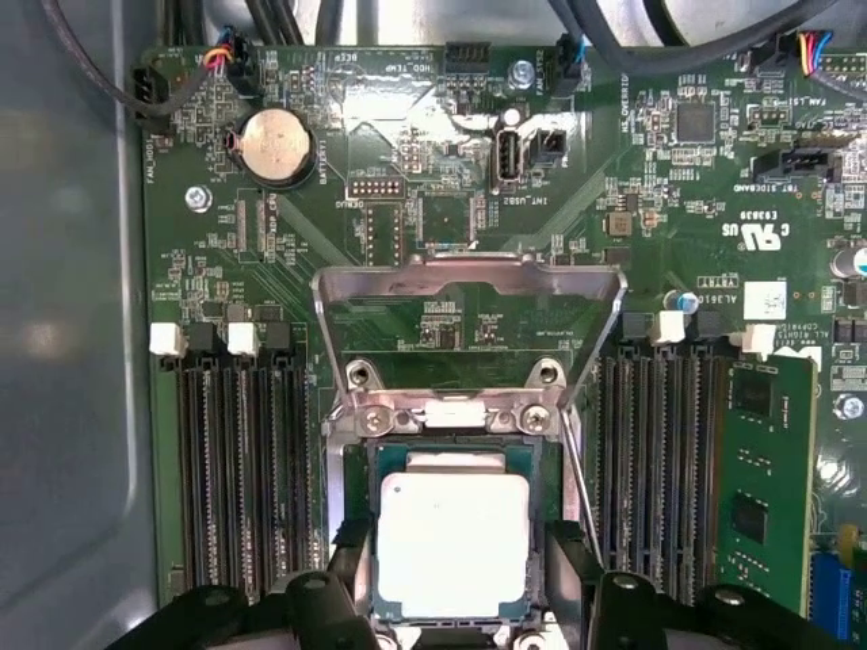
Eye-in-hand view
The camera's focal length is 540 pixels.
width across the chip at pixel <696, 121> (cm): 1.1
